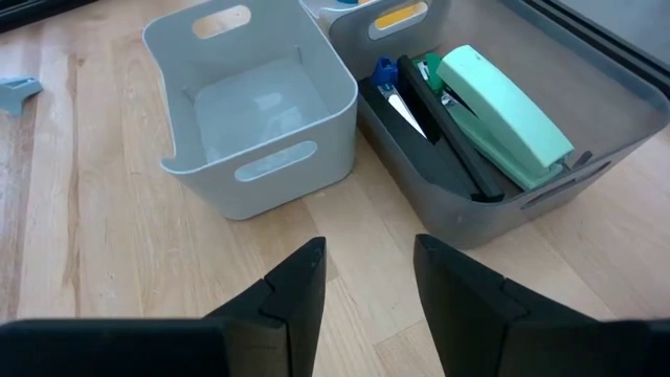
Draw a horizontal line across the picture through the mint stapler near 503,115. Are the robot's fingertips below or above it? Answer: Below.
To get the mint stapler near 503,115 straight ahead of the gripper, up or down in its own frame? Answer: Up.
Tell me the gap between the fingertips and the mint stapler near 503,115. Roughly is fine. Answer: 18 centimeters.
